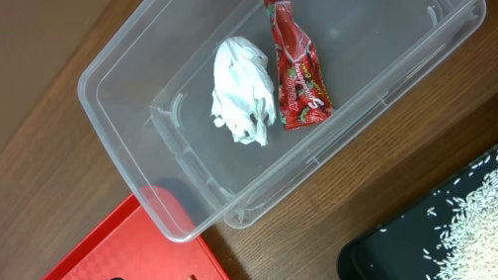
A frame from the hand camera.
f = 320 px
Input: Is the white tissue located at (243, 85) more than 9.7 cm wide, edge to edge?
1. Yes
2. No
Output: 2
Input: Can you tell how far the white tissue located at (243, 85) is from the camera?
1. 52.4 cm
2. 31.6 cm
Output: 2
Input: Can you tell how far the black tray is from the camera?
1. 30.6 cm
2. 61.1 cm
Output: 1
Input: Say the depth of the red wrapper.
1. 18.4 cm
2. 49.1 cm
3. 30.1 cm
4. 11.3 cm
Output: 3
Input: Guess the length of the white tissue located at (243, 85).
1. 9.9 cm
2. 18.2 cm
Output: 1
